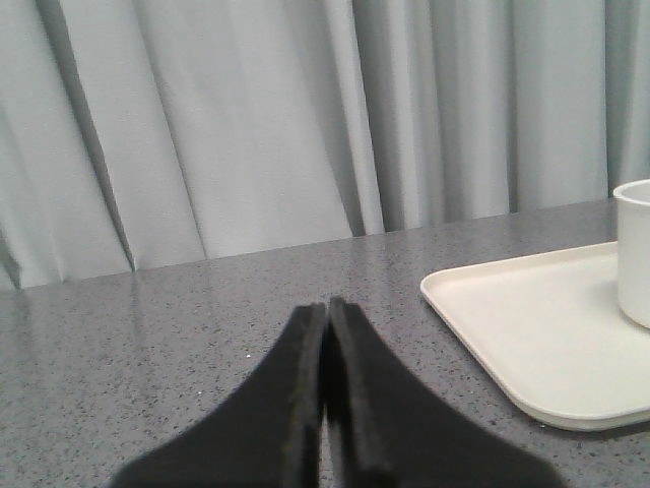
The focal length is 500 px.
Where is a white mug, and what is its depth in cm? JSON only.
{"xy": [635, 292], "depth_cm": 32.8}
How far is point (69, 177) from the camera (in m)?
0.58
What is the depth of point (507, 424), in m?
0.26
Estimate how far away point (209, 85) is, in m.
0.60
